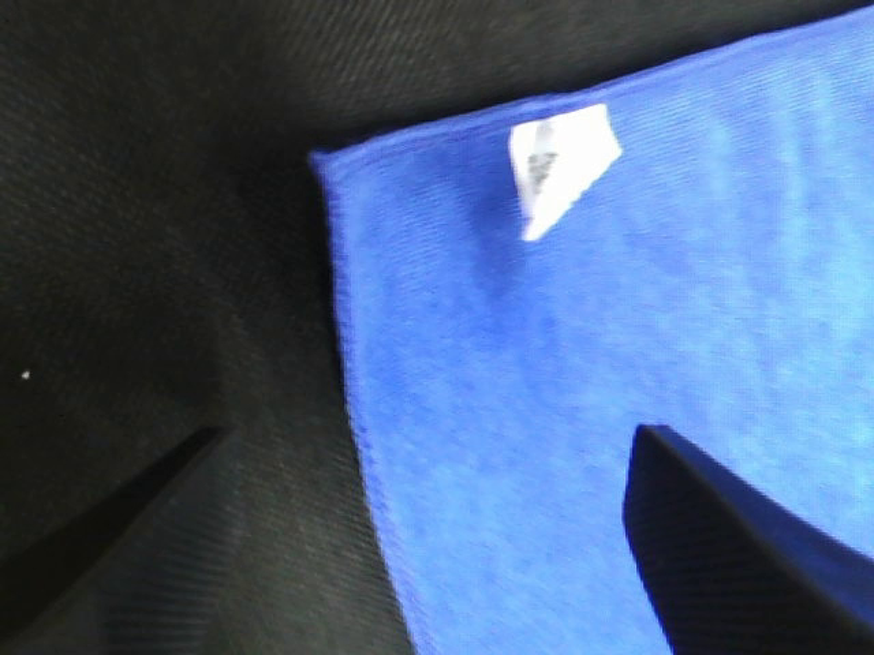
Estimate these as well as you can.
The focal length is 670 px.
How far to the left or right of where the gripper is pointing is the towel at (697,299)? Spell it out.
seven centimetres right
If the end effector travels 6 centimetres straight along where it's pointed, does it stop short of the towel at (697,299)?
yes
